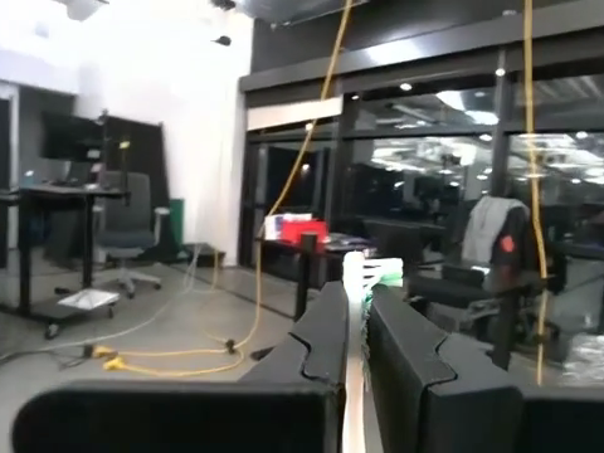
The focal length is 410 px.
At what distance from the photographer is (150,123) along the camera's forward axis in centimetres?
487.8

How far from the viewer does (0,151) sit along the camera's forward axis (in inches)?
156.47

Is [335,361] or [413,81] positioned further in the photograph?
[413,81]

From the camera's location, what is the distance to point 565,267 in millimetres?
2944

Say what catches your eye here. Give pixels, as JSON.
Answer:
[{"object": "toothbrush", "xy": [351, 269]}]

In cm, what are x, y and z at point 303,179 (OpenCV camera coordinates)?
(2.4, -51.8, 450.1)

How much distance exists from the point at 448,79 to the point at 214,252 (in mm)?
3300

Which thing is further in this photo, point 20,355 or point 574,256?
point 574,256

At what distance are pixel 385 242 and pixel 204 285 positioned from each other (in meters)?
2.618

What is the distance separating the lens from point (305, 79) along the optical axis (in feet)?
14.082

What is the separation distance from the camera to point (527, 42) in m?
2.781

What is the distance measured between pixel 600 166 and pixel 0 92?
5340 mm

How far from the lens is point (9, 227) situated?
3.576 m

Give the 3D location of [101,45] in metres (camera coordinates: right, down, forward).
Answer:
(-2.238, -2.014, 4.597)

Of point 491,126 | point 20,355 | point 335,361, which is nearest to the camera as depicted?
point 335,361

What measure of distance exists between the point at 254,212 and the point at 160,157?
4.321ft

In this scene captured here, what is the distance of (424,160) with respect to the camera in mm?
3573

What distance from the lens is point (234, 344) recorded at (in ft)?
9.224
